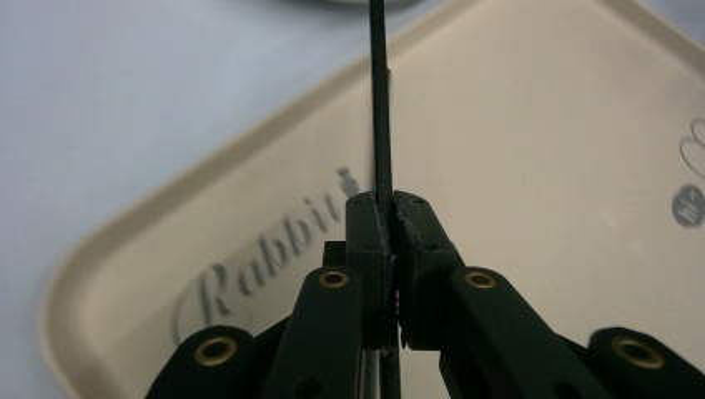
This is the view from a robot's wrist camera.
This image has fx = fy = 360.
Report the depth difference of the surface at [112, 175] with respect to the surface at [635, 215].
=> -1.3 inches.
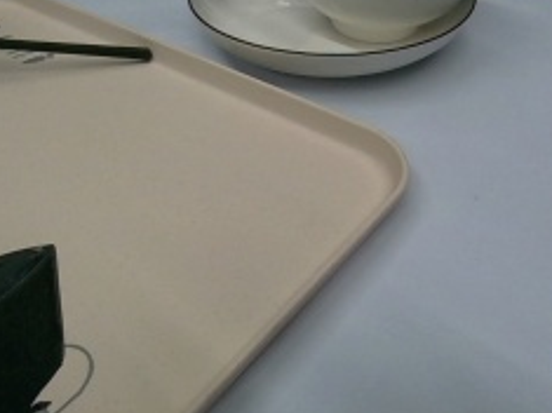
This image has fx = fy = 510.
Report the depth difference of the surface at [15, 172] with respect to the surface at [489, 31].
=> -3.5 inches.
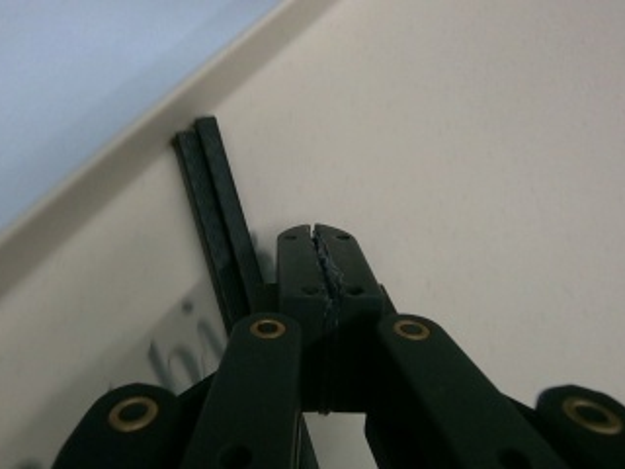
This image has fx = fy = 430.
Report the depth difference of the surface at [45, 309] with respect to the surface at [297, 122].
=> -1.4 inches.
